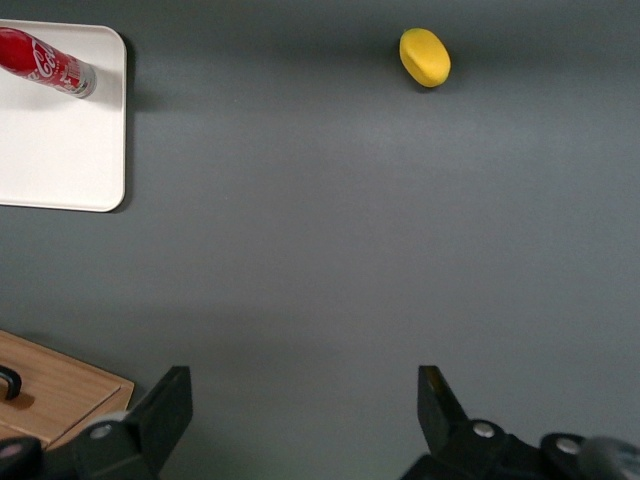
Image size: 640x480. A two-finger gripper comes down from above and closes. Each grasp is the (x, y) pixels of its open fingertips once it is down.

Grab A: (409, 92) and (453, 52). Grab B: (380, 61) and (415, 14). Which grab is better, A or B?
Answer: A

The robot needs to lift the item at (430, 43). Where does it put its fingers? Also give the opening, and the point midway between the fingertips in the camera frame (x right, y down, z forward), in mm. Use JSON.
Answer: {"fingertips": [[395, 44], [447, 80]], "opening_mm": 90, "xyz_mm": [137, -252, 540]}

